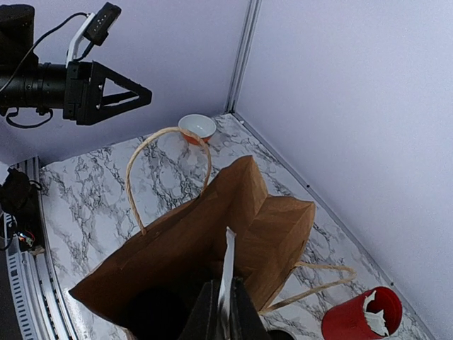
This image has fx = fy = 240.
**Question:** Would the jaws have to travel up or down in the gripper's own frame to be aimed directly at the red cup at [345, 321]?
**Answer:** down

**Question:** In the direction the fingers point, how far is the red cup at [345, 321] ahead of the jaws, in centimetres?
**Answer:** approximately 13.5 centimetres

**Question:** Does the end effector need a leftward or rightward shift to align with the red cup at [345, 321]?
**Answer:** right

